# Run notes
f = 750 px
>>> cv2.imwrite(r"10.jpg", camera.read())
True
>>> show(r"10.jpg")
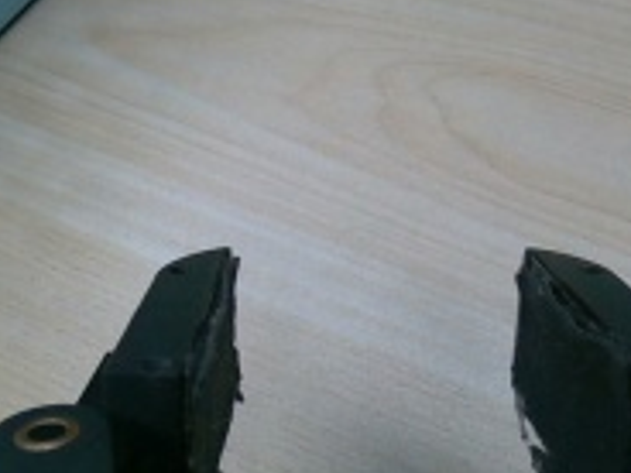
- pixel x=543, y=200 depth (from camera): 15.8 centimetres
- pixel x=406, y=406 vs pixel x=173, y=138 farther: pixel x=173, y=138
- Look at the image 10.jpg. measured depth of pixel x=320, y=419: 13.4 centimetres
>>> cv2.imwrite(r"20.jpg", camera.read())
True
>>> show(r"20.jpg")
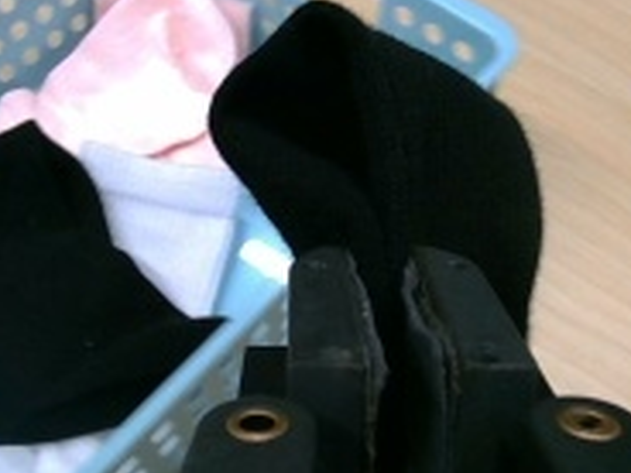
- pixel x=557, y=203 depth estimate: 34.0 centimetres
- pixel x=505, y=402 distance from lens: 7.4 centimetres
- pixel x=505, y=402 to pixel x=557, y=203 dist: 28.2 centimetres
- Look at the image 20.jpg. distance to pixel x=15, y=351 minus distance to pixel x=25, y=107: -8.9 centimetres
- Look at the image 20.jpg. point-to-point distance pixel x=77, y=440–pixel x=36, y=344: 3.8 centimetres
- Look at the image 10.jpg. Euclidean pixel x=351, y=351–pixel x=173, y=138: 6.8 centimetres
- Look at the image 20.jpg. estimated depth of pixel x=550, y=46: 39.4 centimetres
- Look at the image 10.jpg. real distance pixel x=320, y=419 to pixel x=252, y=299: 2.9 centimetres
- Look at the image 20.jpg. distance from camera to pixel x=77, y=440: 26.6 centimetres
